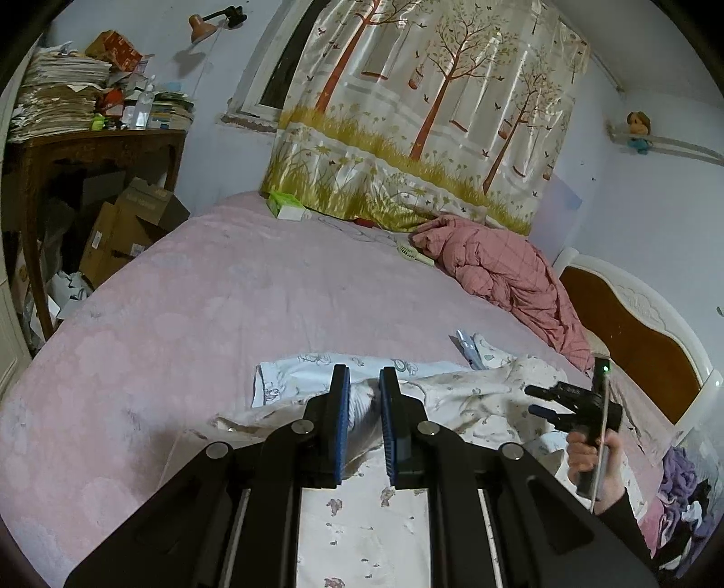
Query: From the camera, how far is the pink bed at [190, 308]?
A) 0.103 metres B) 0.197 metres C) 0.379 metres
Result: C
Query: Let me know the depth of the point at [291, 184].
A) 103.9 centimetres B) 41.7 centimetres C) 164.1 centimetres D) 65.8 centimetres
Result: A
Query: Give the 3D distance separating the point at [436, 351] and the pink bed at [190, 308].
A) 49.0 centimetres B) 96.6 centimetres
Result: A
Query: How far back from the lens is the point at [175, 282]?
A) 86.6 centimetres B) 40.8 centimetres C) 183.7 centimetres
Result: B
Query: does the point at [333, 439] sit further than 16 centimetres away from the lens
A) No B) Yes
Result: A
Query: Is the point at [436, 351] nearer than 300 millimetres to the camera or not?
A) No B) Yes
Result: A
